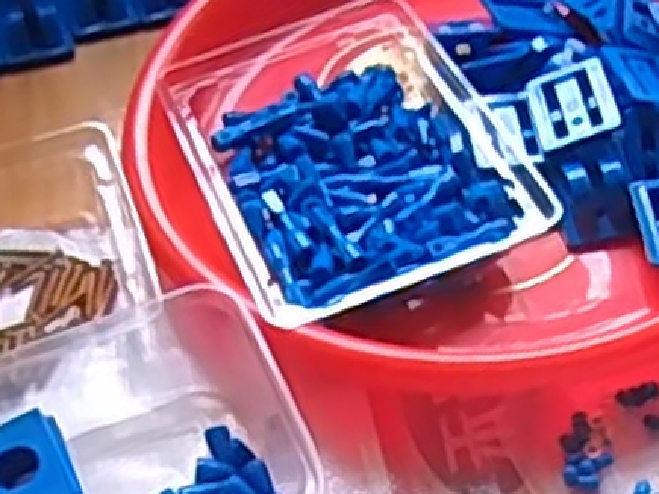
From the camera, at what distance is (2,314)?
511 millimetres

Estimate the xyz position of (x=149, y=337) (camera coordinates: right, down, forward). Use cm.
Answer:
(-7.2, 3.6, 48.9)

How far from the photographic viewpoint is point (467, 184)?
1.644ft

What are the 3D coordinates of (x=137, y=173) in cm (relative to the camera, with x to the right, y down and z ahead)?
(-8.1, -3.1, 51.7)

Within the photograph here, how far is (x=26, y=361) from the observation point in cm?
49.2

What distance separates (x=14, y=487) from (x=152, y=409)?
59 millimetres

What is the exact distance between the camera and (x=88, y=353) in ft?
1.609

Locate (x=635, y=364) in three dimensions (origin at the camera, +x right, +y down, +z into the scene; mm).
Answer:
(116, 44, 444)

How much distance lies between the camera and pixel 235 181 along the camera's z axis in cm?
51.8

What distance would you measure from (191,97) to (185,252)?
97 mm

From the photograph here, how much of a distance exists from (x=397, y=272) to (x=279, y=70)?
15.7 cm

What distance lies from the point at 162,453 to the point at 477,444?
119 mm

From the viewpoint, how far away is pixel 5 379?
0.486m

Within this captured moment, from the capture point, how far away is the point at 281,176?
518mm

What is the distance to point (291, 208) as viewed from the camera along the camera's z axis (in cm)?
50.4

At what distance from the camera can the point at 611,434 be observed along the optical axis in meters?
0.430
